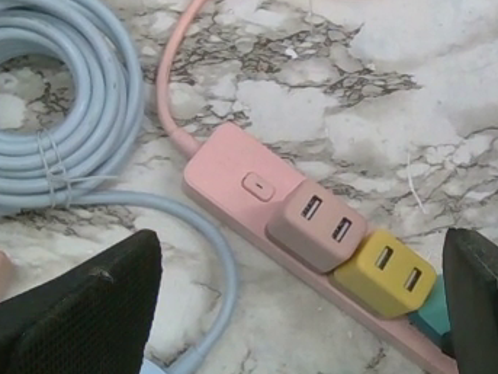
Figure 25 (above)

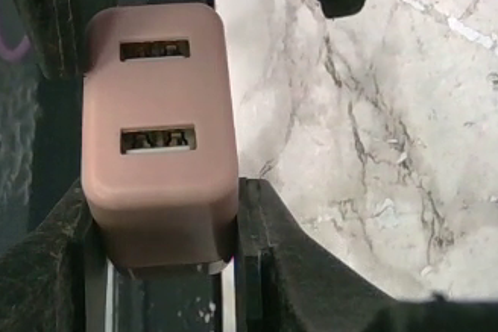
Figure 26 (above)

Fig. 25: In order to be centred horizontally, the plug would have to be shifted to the left.
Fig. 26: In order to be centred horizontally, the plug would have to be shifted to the right.
